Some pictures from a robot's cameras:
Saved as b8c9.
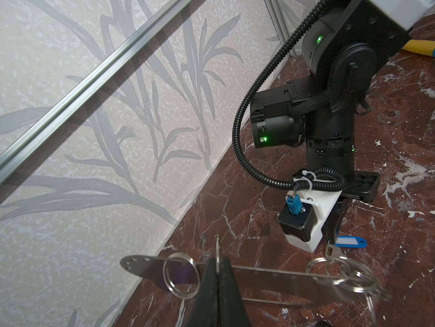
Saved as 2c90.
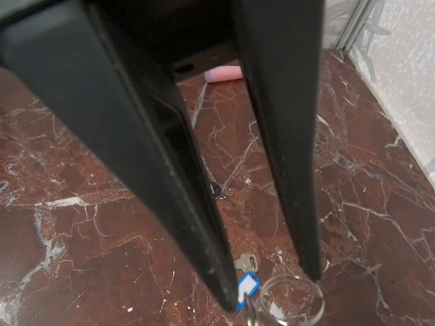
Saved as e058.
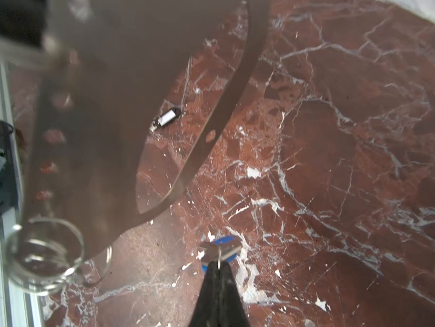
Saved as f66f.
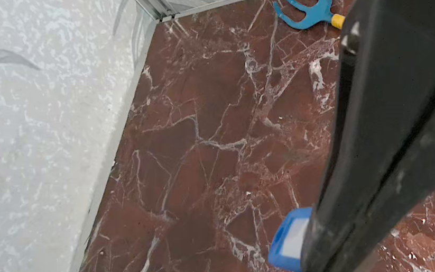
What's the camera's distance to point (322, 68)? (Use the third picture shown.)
30.2 centimeters.

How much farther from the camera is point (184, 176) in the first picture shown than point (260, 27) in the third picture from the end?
54.2 centimeters.

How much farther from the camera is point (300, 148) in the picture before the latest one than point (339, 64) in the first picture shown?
8.9 centimeters.

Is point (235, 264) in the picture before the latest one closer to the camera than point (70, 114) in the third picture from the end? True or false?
False.

